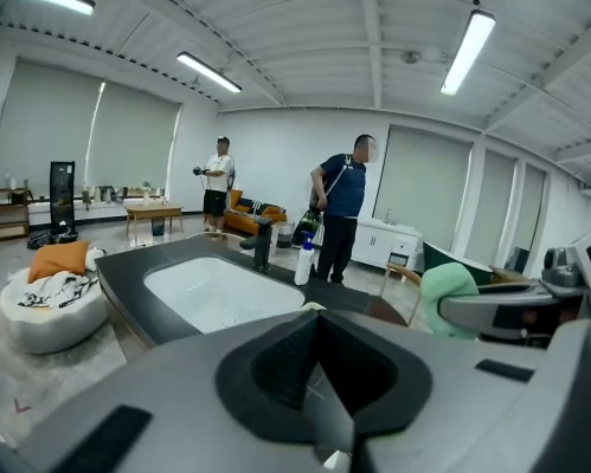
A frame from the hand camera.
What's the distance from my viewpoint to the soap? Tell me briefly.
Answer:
Around 0.52 meters.
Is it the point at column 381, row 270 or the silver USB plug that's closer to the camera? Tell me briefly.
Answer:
I don't see the silver USB plug anywhere in the frame.
